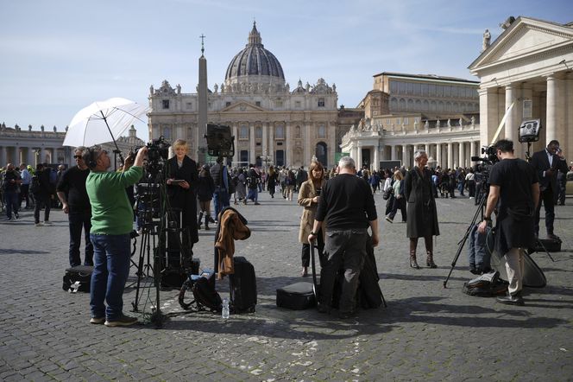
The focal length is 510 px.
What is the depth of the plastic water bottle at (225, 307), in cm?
523.4
